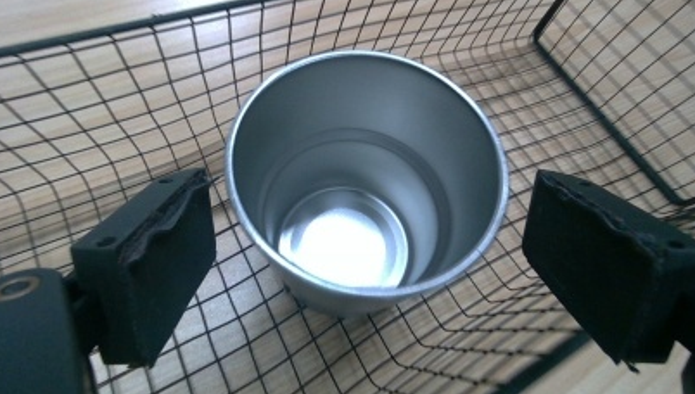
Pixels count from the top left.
The depth at the spot at [33, 189] is 17.1 cm.
Of the spot at [156, 68] and the spot at [208, 344], the one sitting further away is the spot at [156, 68].
Measured in 3D, the distance from the spot at [156, 68] to the spot at [33, 189] is 8.9 cm.
From the spot at [194, 301] to the spot at [372, 315] it is 7.8 cm.
The depth of the spot at [372, 315] is 16.8 cm.
